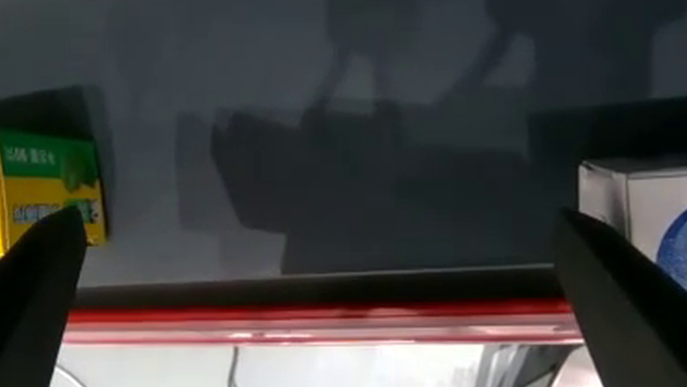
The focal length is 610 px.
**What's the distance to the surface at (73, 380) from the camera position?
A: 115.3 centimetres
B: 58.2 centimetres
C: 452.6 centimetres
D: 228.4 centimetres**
A: 115.3 centimetres

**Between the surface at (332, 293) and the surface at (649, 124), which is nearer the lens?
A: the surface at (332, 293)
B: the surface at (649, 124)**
B: the surface at (649, 124)

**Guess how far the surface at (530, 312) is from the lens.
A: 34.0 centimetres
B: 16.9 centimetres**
B: 16.9 centimetres

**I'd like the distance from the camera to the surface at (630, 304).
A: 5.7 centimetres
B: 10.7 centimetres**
B: 10.7 centimetres

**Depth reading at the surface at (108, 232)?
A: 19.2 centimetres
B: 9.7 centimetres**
A: 19.2 centimetres

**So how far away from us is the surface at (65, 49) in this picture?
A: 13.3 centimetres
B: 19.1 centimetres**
B: 19.1 centimetres

